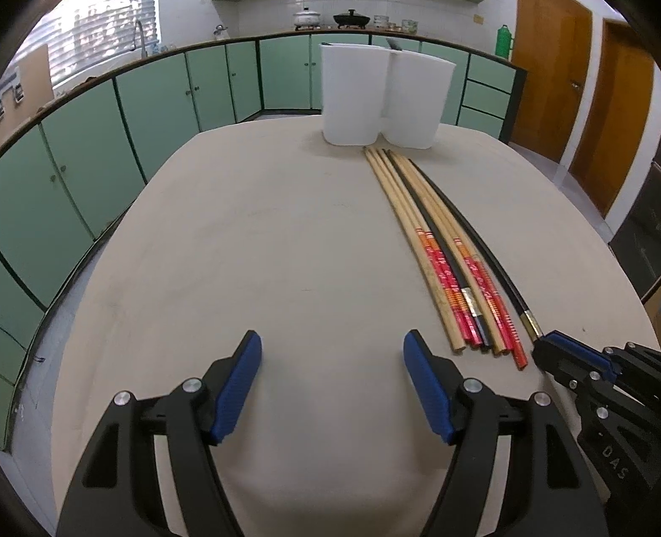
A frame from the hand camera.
(1) Is the beige round table near (246, 247) farther from the camera than the spot at (147, 344), or is it the other way around? Answer in a sentence.
Solution: The beige round table near (246, 247) is the farther one.
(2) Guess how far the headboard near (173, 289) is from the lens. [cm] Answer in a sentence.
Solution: I'd need a view that shows the headboard, and this one doesn't.
